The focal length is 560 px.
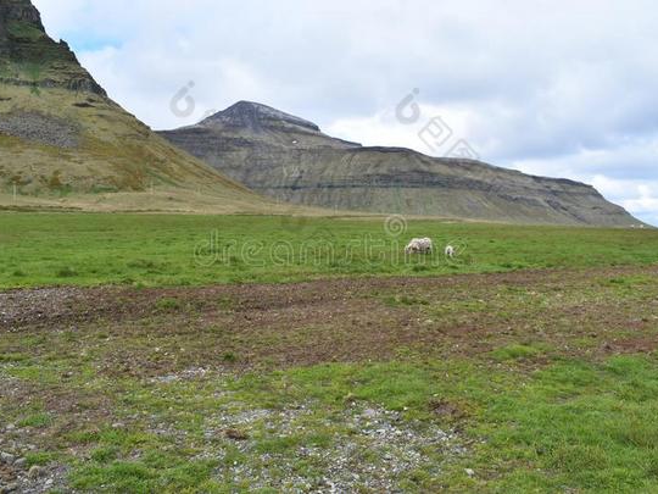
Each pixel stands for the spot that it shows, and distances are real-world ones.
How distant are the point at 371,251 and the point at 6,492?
34.7 m

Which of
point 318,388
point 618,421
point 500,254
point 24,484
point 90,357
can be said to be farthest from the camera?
point 500,254

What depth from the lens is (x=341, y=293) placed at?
24.9 m

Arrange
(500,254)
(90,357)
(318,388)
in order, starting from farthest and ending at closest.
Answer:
(500,254)
(90,357)
(318,388)

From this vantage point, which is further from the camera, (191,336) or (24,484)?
(191,336)

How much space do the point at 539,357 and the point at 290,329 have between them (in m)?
7.55

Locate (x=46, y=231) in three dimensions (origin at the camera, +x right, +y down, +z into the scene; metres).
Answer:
(-28.82, -1.61, 57.38)

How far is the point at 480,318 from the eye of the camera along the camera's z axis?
64.5 feet

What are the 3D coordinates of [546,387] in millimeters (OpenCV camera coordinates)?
(4882, 3146, 12530)

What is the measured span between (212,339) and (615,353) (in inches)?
454

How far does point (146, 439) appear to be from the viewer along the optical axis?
9.91 metres

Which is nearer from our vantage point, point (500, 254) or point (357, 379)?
point (357, 379)

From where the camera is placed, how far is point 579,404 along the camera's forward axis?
11450 millimetres

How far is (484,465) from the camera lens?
9100 mm

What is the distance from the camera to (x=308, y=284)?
2718 centimetres

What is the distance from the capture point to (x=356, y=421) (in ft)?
35.8

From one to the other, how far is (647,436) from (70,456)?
9.98 meters

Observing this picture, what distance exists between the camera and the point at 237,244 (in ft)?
151

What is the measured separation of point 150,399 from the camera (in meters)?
11.9

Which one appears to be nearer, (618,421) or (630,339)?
(618,421)

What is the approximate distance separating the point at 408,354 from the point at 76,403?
27.0 feet

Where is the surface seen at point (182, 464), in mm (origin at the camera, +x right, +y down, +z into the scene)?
(-2383, 3522, 9101)

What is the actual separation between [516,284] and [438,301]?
7.29 m
